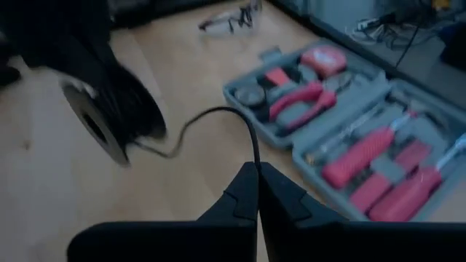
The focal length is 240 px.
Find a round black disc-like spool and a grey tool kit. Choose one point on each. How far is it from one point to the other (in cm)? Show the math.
Round black disc-like spool: at (111, 127), depth ≈ 15.5 cm
Grey tool kit: at (371, 132), depth ≈ 26.9 cm
Gap in the image plane ≈ 23.8 cm
Depth gap = 26.9 − 15.5 = 11.4 cm
Straight-line distance = √(gap in the image plane² + depth gap²) = √(23.8² + 11.4²) = 26.4 cm
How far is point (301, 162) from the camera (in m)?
0.24
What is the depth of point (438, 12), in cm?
170.8
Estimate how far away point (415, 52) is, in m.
1.65
